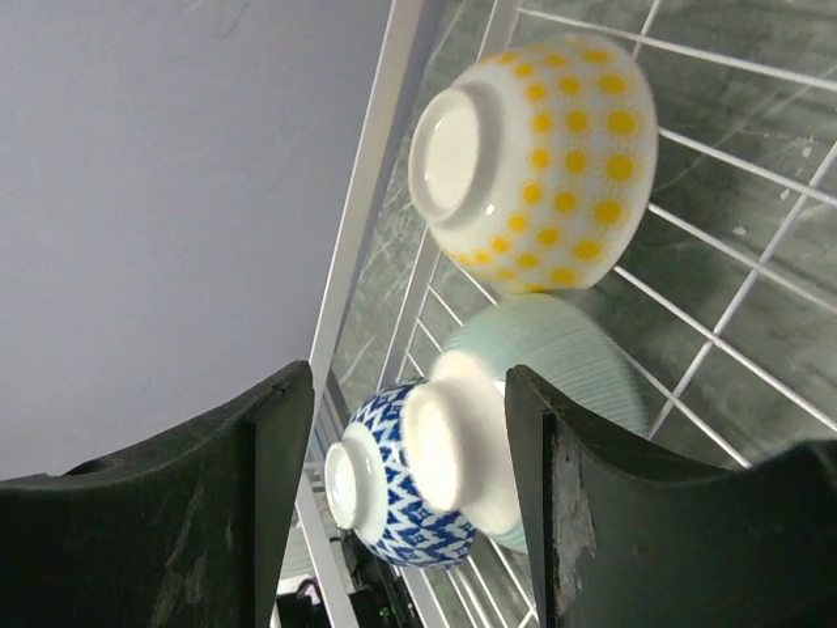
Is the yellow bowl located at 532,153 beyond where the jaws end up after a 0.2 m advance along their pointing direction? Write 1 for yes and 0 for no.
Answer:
0
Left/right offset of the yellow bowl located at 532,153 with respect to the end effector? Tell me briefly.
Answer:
0.040 m right, more or less.
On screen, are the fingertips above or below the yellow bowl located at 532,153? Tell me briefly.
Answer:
In the image, the fingertips are below the yellow bowl located at 532,153.
